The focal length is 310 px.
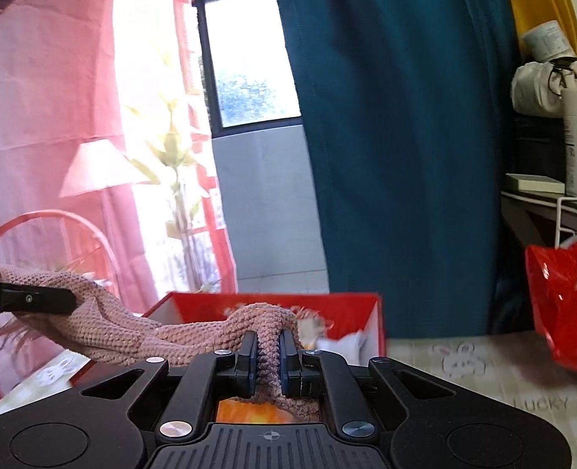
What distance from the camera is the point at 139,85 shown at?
74.0cm

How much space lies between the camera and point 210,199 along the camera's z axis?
1061 mm

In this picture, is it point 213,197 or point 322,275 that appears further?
point 322,275

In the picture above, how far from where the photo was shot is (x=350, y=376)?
0.255 feet

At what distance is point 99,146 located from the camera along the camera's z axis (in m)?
0.631

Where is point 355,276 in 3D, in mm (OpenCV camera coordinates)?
(108, 67, 494)

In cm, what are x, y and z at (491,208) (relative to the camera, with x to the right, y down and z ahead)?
(27.9, -4.2, 36.0)

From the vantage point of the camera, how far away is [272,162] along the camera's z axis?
6.669 ft

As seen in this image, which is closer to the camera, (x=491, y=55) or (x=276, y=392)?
(x=276, y=392)

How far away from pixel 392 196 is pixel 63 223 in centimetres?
64.0

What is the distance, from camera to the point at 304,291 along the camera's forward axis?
6.151ft

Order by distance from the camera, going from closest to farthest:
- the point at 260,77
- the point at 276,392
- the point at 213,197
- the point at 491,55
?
1. the point at 276,392
2. the point at 491,55
3. the point at 213,197
4. the point at 260,77

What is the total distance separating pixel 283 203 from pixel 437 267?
1.700 meters

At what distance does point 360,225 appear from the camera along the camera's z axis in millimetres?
460

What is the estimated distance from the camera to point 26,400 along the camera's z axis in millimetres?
338

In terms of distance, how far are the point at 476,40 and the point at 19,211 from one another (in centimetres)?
81.4

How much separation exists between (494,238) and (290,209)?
1.747 meters

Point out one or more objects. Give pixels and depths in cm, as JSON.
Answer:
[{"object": "patterned tablecloth", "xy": [503, 373], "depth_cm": 33.2}, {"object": "red box", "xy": [348, 307], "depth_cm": 37.6}]
